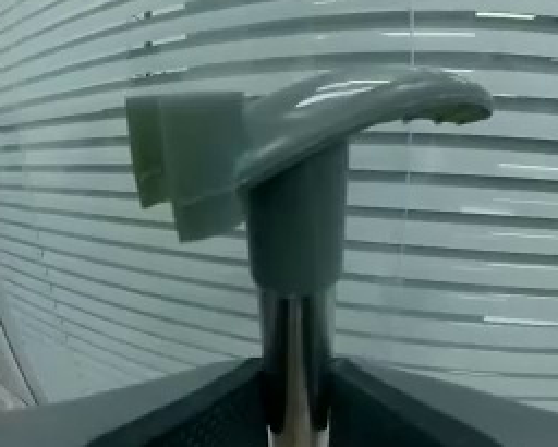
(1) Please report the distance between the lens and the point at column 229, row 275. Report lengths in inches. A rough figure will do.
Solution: About 9 in.
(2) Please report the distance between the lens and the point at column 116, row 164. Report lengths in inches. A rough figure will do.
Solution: About 9 in.
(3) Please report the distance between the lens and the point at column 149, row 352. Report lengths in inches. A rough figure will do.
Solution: About 12 in.
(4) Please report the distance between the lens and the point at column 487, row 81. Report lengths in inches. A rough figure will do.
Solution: About 5 in.
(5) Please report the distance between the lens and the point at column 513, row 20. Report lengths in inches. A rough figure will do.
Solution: About 5 in.
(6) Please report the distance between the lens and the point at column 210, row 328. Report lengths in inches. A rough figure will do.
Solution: About 10 in.
